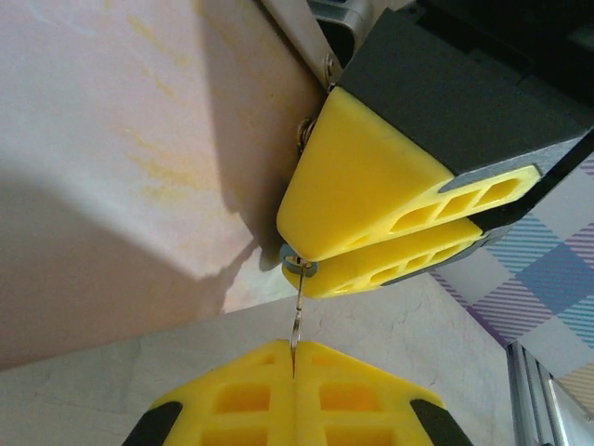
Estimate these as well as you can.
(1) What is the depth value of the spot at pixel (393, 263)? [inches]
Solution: The spot at pixel (393, 263) sits about 4 inches away.
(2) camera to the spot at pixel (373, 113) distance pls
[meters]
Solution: It's roughly 0.09 meters from the lens.
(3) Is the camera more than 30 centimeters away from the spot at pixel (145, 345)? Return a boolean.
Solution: false
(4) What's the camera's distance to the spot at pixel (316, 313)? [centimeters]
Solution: Estimated at 34 centimeters.
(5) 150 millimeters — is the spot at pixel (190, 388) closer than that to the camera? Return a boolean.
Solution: true
